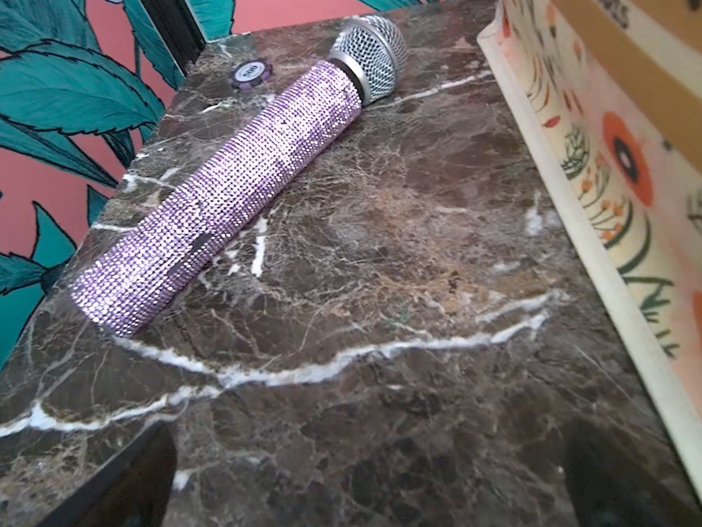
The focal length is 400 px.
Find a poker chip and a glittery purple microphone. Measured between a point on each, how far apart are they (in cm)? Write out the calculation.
Poker chip: at (254, 72), depth ≈ 34.6 cm
Glittery purple microphone: at (159, 256), depth ≈ 20.0 cm
Difference across the image ≈ 13.7 cm
Depth difference = 34.6 - 20.0 = 14.6 cm
Straight-line distance = √(difference across the image² + depth difference²) = √(13.7² + 14.6²) = 20.0 cm
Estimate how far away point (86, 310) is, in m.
0.18
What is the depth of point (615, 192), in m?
0.16
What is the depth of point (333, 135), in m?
0.25
